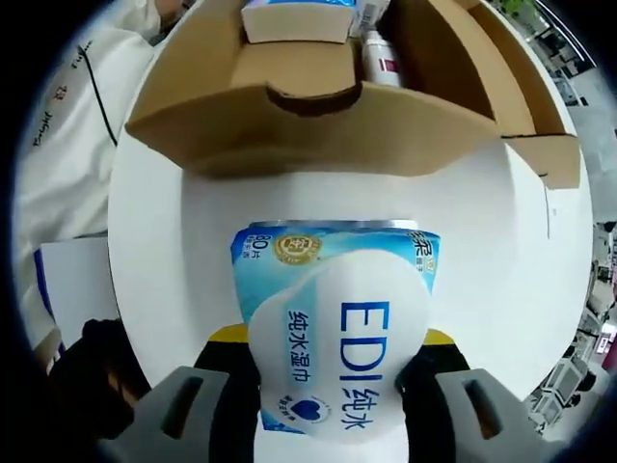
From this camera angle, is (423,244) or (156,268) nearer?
(423,244)

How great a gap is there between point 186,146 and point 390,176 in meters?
0.132

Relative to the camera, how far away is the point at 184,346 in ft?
0.440

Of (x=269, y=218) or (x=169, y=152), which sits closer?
(x=169, y=152)

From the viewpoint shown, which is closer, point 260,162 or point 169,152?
point 169,152

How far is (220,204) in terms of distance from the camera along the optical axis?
13.4cm

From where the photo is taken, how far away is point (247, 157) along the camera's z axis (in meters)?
0.098

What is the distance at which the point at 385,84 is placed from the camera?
0.350 feet

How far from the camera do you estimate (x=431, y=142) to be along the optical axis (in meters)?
0.075

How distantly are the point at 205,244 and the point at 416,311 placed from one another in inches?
5.60

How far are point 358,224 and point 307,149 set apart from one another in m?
0.063

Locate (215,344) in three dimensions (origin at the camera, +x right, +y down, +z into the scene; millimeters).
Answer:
(-48, 48, 71)

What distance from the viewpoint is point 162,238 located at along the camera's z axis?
132 millimetres

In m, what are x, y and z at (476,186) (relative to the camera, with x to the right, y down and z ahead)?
(0.141, -0.045, 0.146)

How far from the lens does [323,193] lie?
13.8cm

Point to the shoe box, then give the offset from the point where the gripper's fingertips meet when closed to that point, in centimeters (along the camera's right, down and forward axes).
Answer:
(318, 135), offset (-1.4, -9.7, -5.0)

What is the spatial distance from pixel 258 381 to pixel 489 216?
0.218 metres

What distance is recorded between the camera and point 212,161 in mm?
96

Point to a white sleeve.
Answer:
[67, 116]
